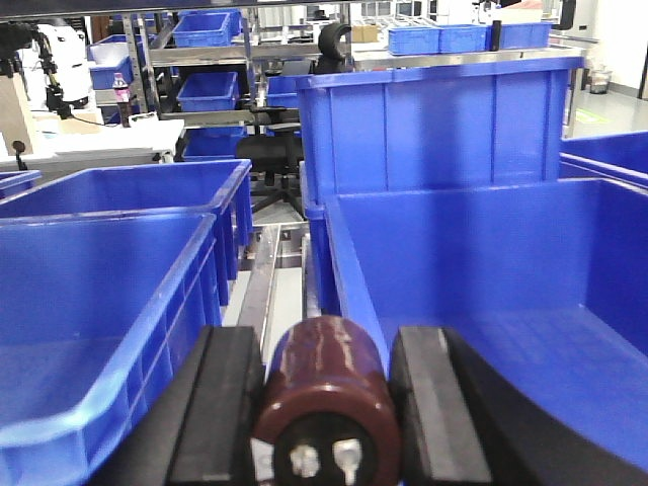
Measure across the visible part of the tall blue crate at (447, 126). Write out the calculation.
True size ≈ 32.7 cm
Edge pixels: (303, 142), (562, 115)
Size in the image = √((562 − 303)² + (142 − 115)²) = 260 px
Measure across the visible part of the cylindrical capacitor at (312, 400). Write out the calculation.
True size ≈ 2.3 cm
Edge pixels: (262, 400), (392, 400)
Size in the image = 392 − 262 = 130 px
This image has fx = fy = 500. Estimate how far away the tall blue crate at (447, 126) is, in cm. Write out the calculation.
Depth = focal length × true size ÷ size in the image = 500 × 32.7 ÷ 260 = 62.9 cm
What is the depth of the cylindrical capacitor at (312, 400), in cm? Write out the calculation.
Depth = focal length × true size ÷ size in the image = 500 × 2.3 ÷ 130 = 8.8 cm
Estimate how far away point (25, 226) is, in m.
0.615
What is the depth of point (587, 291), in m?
0.608
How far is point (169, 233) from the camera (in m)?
0.628
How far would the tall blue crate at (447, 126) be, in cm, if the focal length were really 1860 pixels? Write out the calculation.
Depth = focal length × true size ÷ size in the image = 1860 × 32.7 ÷ 260 = 233.9 cm
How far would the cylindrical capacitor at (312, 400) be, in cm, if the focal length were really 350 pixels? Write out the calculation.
Depth = focal length × true size ÷ size in the image = 350 × 2.3 ÷ 130 = 6.2 cm
